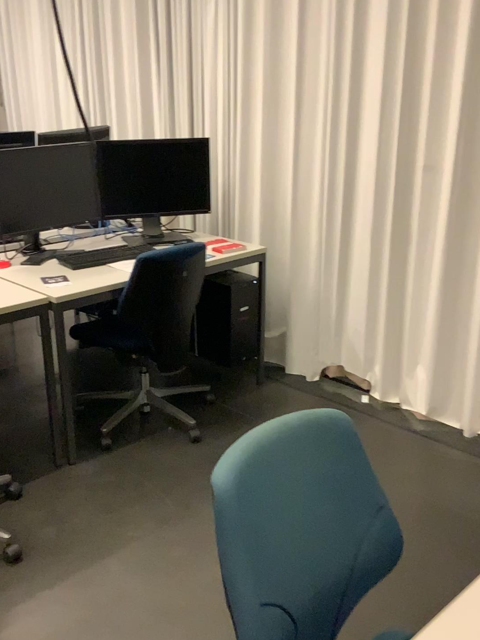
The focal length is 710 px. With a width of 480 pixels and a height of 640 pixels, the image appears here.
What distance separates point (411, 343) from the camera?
324 cm

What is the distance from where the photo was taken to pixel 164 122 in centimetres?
410

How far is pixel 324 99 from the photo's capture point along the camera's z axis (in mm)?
3308

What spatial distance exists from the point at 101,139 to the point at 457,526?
2311mm

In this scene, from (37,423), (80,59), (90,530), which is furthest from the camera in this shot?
(80,59)

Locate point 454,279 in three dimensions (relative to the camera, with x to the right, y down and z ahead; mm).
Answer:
(897, -167, 3023)

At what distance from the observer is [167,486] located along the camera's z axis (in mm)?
2779

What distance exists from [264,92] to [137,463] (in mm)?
1909

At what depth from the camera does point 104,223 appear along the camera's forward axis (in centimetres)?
341

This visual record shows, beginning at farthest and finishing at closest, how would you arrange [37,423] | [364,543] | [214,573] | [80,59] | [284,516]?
1. [80,59]
2. [37,423]
3. [214,573]
4. [364,543]
5. [284,516]

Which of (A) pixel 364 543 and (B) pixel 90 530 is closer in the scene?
(A) pixel 364 543

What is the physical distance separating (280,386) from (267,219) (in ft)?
2.87

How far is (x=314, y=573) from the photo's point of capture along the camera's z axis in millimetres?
1179

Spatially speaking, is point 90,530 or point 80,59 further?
point 80,59

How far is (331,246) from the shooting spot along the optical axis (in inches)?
136

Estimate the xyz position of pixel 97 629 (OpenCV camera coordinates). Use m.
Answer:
(-0.41, 0.89, 2.01)

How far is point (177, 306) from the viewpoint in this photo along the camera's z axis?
298 centimetres

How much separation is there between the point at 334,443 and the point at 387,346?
216 centimetres

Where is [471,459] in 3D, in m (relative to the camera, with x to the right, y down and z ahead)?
(0.96, 0.58, 2.97)

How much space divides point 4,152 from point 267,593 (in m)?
2.67

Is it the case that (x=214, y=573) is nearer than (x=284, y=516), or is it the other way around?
(x=284, y=516)

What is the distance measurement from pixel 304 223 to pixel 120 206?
91 centimetres

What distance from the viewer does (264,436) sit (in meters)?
1.15
